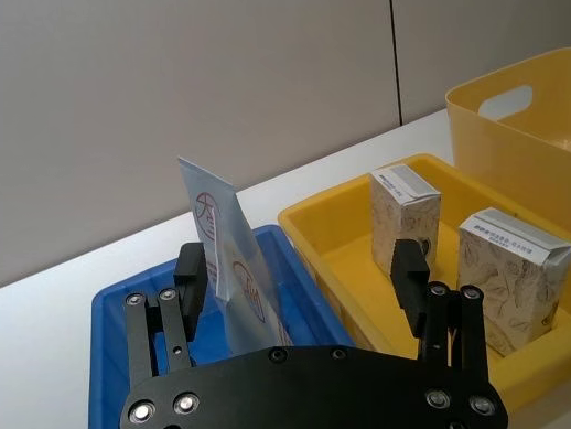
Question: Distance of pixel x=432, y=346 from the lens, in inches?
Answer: 5.5

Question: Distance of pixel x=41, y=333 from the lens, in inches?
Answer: 18.0

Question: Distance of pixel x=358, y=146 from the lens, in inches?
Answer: 25.8

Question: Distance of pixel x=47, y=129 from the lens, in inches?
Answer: 19.0

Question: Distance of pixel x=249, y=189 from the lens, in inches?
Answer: 24.0

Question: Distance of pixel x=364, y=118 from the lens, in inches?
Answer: 26.1

